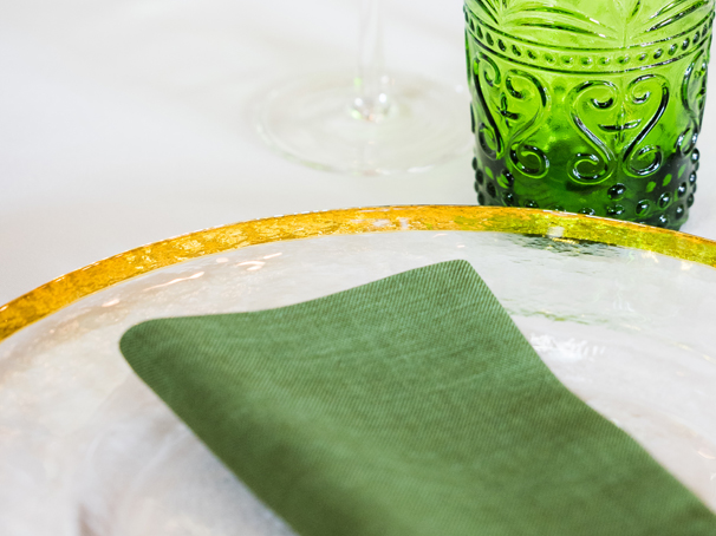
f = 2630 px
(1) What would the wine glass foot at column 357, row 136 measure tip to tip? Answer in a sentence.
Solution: That's around 7.4 cm.
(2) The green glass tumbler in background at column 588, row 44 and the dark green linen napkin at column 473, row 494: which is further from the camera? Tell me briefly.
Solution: The green glass tumbler in background, I'd say.
